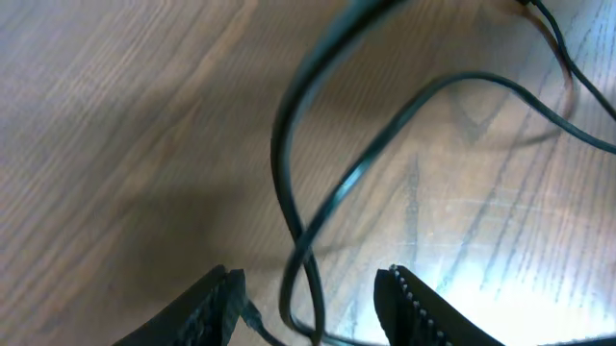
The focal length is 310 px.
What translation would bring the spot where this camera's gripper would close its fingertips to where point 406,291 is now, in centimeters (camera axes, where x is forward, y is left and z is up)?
(-1.6, -2.6, 0.3)

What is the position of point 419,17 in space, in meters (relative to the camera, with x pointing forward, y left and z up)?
(0.279, -0.098, 0.140)

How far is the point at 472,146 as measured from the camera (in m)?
0.25

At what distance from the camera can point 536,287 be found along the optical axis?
0.725ft

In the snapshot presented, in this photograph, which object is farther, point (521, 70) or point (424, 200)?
point (521, 70)

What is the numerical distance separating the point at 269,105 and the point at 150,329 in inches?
8.68

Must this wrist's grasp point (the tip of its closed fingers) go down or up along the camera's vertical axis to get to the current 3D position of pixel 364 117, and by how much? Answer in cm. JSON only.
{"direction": "up", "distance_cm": 7.9}

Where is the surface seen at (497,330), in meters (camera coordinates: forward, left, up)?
(0.215, -0.130, -0.109)

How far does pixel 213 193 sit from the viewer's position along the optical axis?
0.24 meters

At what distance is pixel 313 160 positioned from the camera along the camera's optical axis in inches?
9.79

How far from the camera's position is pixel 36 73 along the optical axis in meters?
0.28

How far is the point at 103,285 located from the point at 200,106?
156 mm

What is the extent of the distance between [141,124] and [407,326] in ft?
0.85

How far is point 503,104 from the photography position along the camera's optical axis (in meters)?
0.26

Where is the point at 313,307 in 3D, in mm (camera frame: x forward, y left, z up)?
(222, -2, -95)

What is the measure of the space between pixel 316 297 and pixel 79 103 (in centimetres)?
25.7

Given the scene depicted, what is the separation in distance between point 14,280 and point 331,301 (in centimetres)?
23.7

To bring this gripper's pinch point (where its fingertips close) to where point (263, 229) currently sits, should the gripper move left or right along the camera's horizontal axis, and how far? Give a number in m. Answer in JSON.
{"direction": "left", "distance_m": 0.035}

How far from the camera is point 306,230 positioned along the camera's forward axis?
234mm

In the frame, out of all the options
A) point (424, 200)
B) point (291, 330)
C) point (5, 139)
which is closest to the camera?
point (291, 330)

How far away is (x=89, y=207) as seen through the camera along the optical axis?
0.801 ft

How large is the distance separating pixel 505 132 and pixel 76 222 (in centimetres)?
34.8

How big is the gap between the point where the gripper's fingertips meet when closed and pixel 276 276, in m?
0.14

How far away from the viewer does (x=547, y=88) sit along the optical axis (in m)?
0.26

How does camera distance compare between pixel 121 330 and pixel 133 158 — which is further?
pixel 133 158

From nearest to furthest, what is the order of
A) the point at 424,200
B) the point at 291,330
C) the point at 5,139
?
the point at 291,330, the point at 424,200, the point at 5,139

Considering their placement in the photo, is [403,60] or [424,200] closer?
[424,200]
